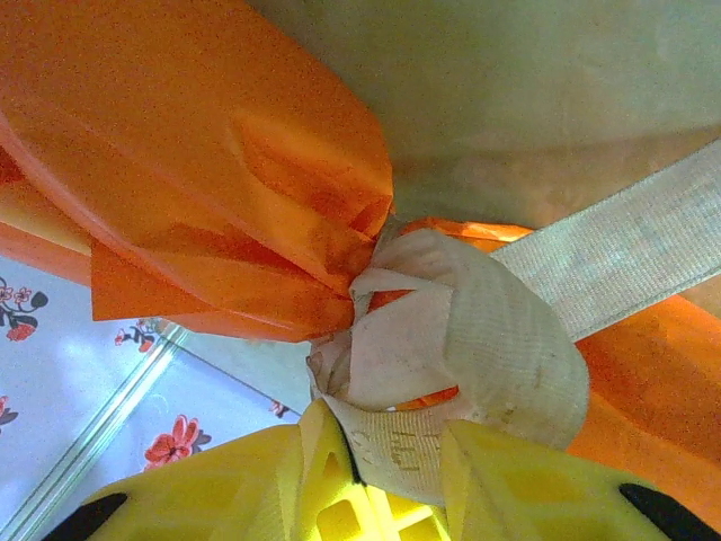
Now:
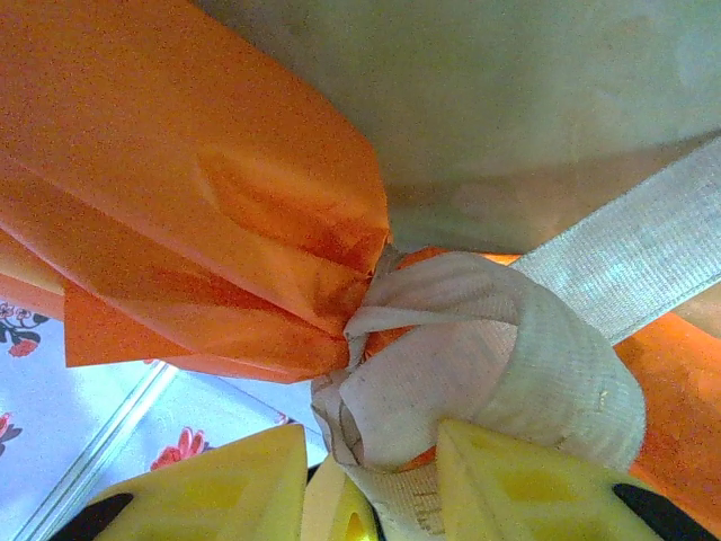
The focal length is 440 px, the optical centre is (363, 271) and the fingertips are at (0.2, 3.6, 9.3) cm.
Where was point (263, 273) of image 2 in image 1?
[280, 231]
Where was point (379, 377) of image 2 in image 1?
[380, 329]
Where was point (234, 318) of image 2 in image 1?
[252, 274]
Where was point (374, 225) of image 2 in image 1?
[379, 193]
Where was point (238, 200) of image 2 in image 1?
[262, 161]
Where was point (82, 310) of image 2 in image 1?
[108, 269]
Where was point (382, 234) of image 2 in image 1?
[386, 202]
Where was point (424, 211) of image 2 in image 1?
[425, 183]
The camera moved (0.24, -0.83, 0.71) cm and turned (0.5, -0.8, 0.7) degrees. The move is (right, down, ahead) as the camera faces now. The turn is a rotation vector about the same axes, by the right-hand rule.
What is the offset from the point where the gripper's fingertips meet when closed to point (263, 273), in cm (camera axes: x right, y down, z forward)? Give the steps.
In image 1: (280, 231)
Lens distortion: small
Corrected for the turn = (280, 231) rotated by (-0.5, 0.8, -0.7) degrees = (286, 236)
Parallax in y = 236 - 273 = -37 px
Pixels from centre = 236 - 271 = -35 px
Depth = (focal length · move down - pixels from centre · move ahead) / parallax = (440 · (-0.83) - (-35) · 0.71) / (-37) = (-365.2 - (-24.85)) / (-37) = -340.35 / (-37) = 9.2 cm
Right of the camera = (x - centre x) · depth / focal length = (263 - 363) · 9.2 / 440 = -2.1 cm
Down from the camera = (y - centre y) · depth / focal length = (273 - 271) · 9.2 / 440 = 0.0 cm
Offset = (right, down, depth) - fingertips = (-2.1, 0.0, 9.2) - (0.2, 3.6, 9.3) = (-2.3, -3.6, -0.1) cm
If I closed now, would that point be between the fingertips? no
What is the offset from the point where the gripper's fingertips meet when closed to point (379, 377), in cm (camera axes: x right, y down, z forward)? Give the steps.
In image 1: (380, 329)
Lens distortion: small
Corrected for the turn = (380, 329) rotated by (-0.5, 0.8, -0.7) degrees = (387, 333)
Parallax in y = 333 - 377 = -44 px
Pixels from centre = 333 - 271 = 62 px
Depth = (focal length · move down - pixels from centre · move ahead) / parallax = (440 · (-0.83) - 62 · 0.71) / (-44) = (-365.2 - 44.02) / (-44) = -409.22 / (-44) = 9.3 cm
Right of the camera = (x - centre x) · depth / focal length = (379 - 363) · 9.3 / 440 = 0.3 cm
Down from the camera = (y - centre y) · depth / focal length = (377 - 271) · 9.3 / 440 = 2.2 cm
Offset = (right, down, depth) - fingertips = (0.3, 2.2, 9.3) - (0.2, 3.6, 9.3) = (0.1, -1.4, 0.0) cm
If I closed now, would that point be between the fingertips? maybe
